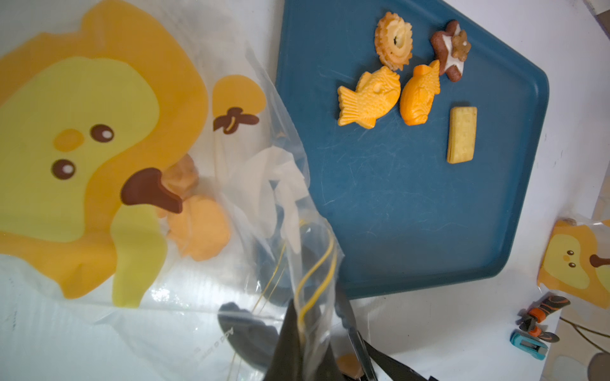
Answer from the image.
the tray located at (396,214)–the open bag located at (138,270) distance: 8.5 in
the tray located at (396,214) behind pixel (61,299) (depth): 3.6 in
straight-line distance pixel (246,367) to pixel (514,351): 21.1 in
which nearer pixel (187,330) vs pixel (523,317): pixel (187,330)
